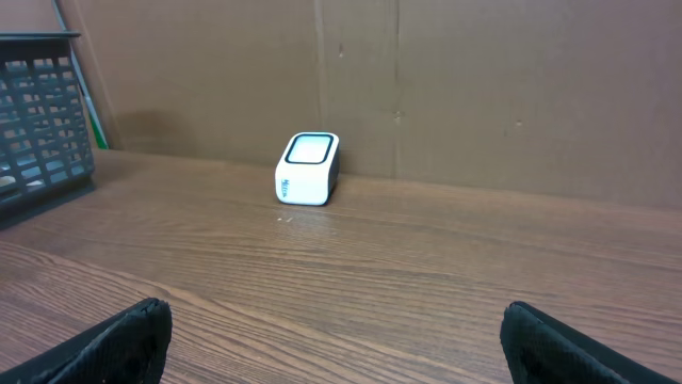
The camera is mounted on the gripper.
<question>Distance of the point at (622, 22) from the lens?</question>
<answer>445 millimeters</answer>
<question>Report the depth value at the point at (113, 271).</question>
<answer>432 millimeters</answer>
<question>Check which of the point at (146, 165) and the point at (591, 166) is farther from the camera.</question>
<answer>the point at (146, 165)</answer>
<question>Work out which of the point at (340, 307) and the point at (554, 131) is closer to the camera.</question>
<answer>the point at (340, 307)</answer>
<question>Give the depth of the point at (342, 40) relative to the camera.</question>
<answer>591 millimeters</answer>
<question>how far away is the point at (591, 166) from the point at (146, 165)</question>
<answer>874 millimeters</answer>
